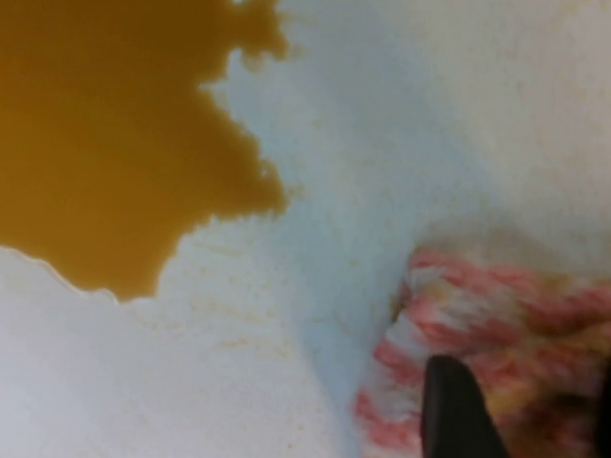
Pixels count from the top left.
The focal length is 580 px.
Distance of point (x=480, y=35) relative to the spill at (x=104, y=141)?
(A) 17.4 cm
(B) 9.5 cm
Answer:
(B) 9.5 cm
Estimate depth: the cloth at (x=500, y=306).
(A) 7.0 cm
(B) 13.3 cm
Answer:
(B) 13.3 cm
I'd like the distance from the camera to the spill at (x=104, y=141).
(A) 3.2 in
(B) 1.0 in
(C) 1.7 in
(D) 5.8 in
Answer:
(D) 5.8 in
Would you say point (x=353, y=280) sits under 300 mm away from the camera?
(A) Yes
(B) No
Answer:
(A) Yes
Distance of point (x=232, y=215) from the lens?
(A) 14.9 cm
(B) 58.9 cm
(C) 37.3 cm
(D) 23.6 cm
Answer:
(A) 14.9 cm
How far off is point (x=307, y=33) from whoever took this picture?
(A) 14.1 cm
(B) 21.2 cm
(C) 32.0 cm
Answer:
(A) 14.1 cm
